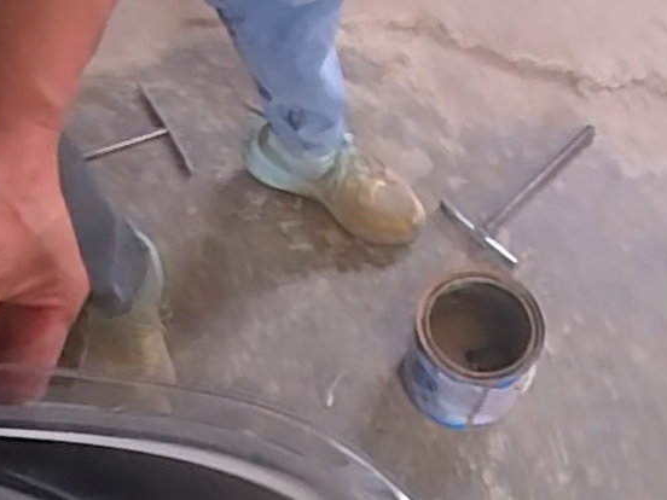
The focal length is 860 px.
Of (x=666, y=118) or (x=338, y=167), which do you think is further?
(x=666, y=118)

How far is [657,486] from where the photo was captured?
1.093 meters

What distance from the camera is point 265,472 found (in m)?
0.319

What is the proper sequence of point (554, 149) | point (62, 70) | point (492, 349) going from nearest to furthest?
1. point (62, 70)
2. point (492, 349)
3. point (554, 149)

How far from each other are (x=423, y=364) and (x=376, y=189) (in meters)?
0.325

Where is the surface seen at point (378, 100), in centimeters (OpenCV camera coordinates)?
(7.8, -25.7, 147.2)

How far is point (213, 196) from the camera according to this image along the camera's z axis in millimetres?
1332

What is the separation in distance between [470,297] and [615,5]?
0.776 meters

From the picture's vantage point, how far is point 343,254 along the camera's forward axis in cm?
126.2

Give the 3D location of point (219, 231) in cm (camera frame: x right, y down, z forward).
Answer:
(-17.0, -2.8, 128.9)

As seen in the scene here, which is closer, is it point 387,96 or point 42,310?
point 42,310

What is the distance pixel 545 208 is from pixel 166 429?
3.572 feet

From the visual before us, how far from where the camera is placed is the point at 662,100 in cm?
150.7

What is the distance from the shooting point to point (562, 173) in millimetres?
1369

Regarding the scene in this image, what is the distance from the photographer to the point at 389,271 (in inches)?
48.95

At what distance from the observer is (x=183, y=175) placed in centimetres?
134.1

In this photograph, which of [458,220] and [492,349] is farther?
[458,220]

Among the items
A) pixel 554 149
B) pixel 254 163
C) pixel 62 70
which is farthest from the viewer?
pixel 554 149

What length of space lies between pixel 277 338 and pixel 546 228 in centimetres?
45.2

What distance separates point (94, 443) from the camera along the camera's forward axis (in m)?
0.327

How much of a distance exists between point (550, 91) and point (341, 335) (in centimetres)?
63.1

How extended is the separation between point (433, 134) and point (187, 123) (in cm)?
40.5

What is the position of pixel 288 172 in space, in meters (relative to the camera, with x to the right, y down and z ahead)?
(-0.066, -0.114, 1.258)
